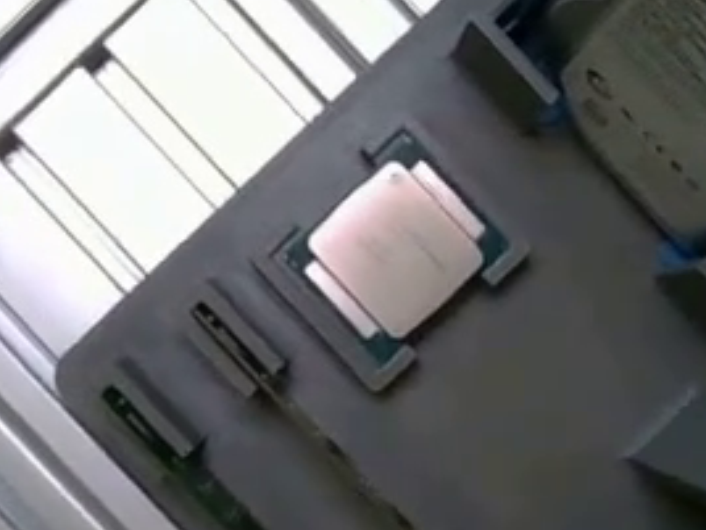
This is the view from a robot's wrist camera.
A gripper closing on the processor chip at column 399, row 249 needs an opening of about 5 cm.
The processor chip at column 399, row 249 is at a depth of 31 cm.
